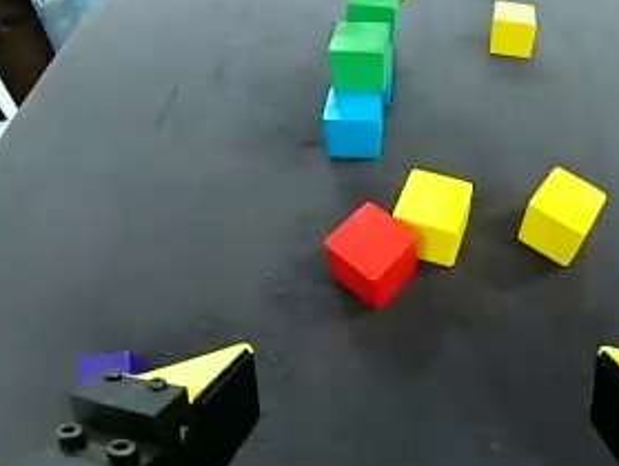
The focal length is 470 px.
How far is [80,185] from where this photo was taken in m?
0.296

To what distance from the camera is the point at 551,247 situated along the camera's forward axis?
7.98 inches

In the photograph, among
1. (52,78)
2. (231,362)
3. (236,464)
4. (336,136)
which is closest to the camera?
(231,362)

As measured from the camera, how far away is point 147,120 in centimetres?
32.2

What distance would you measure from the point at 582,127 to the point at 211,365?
262 millimetres

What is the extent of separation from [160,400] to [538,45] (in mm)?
347

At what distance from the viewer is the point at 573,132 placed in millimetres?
250

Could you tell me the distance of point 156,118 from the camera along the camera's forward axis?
1.054 ft

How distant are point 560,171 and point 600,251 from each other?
0.048m

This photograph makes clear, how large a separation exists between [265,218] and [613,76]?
0.264m

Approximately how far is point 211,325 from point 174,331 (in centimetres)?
2.1

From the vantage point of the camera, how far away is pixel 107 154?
0.309 m

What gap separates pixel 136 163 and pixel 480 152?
0.722 ft

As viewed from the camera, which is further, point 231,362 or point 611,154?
point 611,154

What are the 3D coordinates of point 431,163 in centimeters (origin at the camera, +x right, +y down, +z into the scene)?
(6.9, -3.9, 25.6)

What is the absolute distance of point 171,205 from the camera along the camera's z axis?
0.271 m

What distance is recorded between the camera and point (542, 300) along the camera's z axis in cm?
19.8

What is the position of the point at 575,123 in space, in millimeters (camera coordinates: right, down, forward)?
(166, -68, 254)

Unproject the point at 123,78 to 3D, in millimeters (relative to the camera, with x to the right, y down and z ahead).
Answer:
(-165, -123, 362)

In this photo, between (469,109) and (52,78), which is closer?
(469,109)

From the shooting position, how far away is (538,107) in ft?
0.874

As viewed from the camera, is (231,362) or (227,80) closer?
(231,362)

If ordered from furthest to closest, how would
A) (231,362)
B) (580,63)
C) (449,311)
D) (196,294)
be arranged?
1. (580,63)
2. (196,294)
3. (449,311)
4. (231,362)
